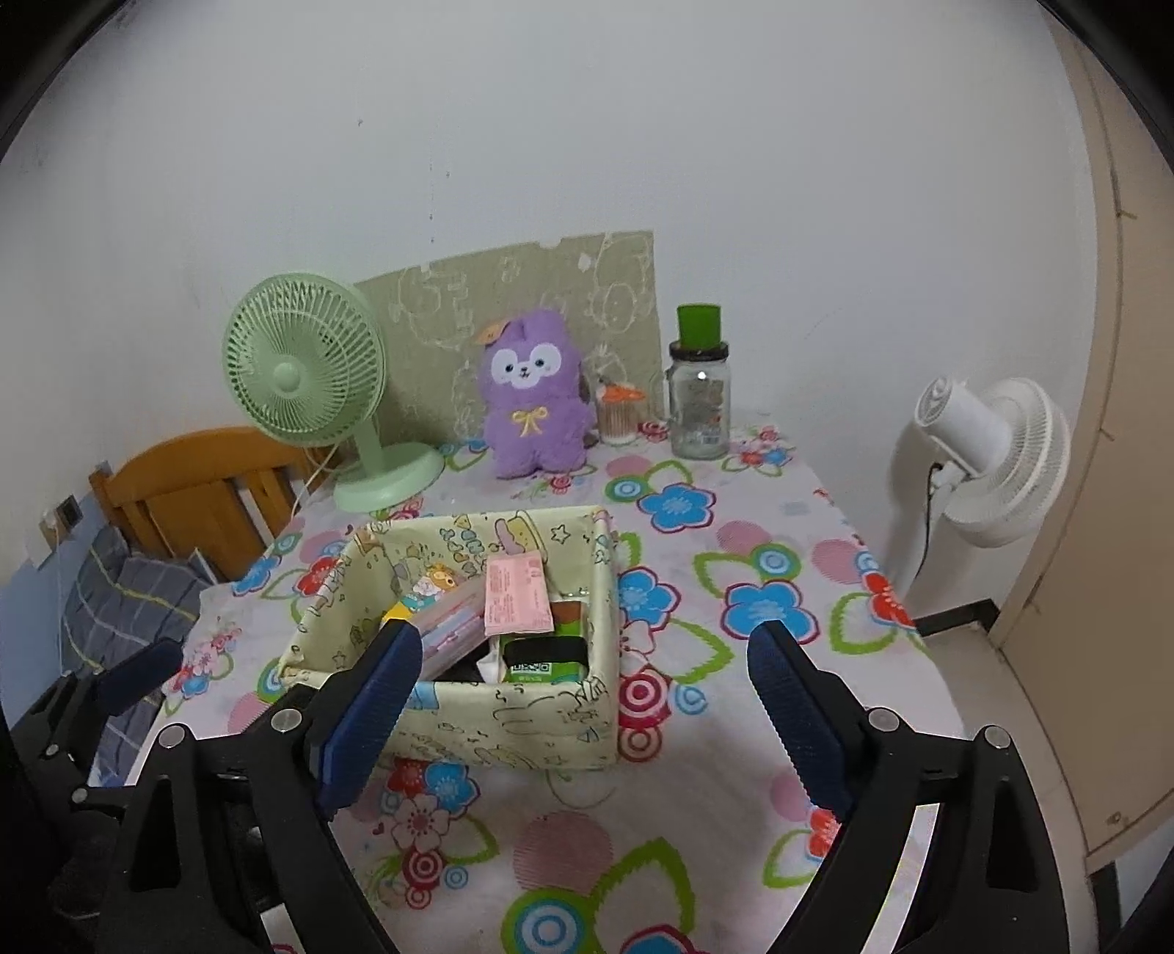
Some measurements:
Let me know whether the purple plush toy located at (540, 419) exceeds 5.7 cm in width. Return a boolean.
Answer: True
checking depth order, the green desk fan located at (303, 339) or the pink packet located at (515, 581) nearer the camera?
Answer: The pink packet
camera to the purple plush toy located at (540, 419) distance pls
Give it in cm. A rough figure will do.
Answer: 54 cm
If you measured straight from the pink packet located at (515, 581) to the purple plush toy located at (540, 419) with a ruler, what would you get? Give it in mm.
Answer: 297 mm
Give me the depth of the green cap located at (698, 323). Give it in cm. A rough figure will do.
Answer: 47 cm
